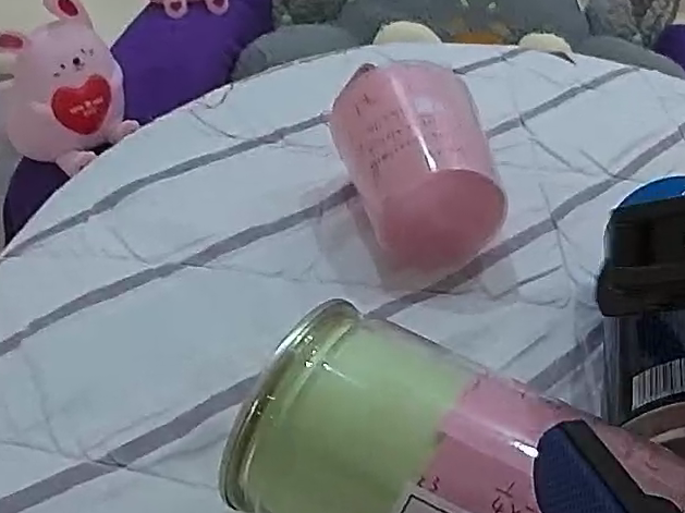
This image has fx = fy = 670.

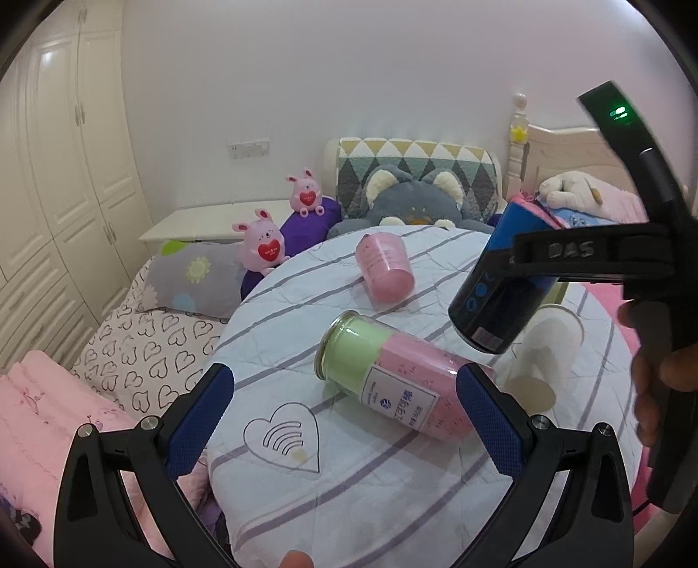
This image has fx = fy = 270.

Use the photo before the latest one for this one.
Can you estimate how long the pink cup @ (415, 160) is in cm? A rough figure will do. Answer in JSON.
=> {"estimate_cm": 9}
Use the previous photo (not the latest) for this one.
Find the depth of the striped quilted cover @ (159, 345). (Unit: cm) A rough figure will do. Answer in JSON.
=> {"estimate_cm": 24}
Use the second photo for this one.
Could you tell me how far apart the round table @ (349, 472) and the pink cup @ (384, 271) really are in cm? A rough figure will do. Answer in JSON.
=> {"estimate_cm": 20}
